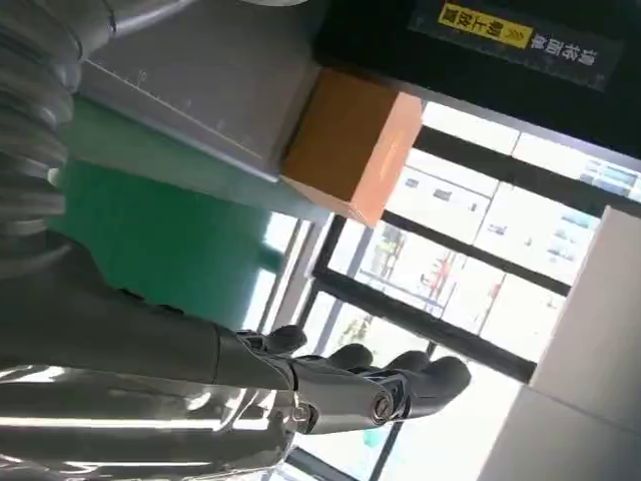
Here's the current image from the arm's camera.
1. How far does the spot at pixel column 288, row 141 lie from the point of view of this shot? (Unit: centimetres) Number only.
51.8
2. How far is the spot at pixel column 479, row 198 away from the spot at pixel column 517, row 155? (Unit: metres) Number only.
0.281
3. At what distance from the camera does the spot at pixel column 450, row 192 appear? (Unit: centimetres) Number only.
218.4
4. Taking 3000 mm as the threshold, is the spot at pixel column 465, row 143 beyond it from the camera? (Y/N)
N
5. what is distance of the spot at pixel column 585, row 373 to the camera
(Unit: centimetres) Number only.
173.3
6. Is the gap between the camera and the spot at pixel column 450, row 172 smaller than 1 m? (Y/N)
N
